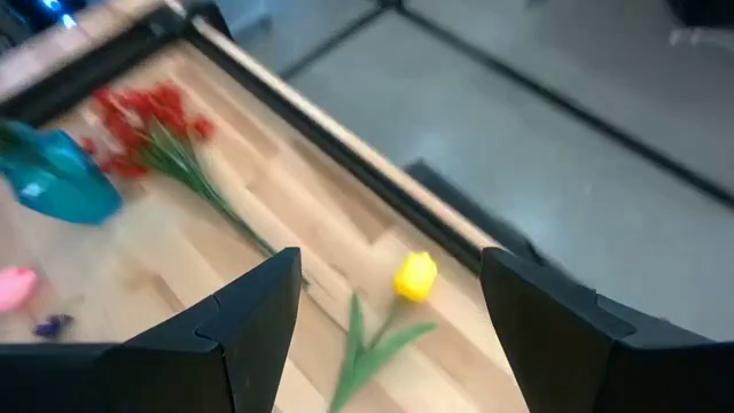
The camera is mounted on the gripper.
Q: If a robot sorting these two by position mixed up its rule and ordered them left-to-right instead of right-to-left, which comes first, the vase or the leaf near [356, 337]?
A) the vase
B) the leaf
A: A
Q: From the camera's viewpoint, should the leaf be moved left or right to close the sideways gap to the vase?
A) right
B) left
A: B
